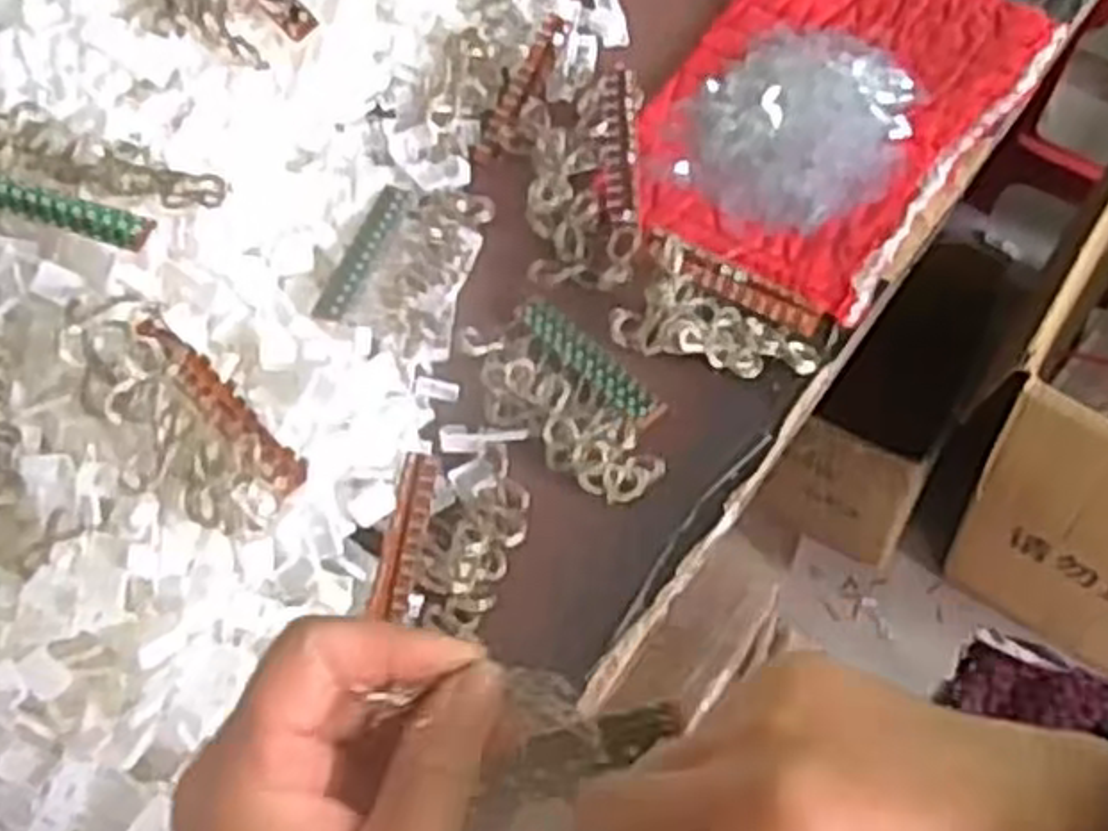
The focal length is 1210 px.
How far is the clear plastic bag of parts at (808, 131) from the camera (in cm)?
86.3
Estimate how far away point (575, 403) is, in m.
0.765
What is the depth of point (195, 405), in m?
0.640
